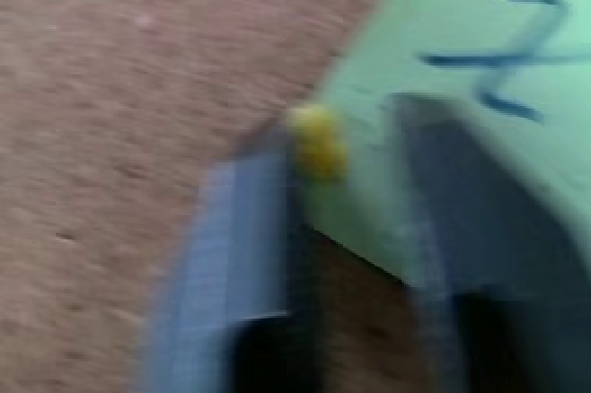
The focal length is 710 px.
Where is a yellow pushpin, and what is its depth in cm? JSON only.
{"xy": [318, 142], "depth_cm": 10.8}
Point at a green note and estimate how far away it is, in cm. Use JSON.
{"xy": [555, 65], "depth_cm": 11.3}
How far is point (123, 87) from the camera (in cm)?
12.8
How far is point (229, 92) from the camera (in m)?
0.123
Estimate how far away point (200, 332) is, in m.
0.069
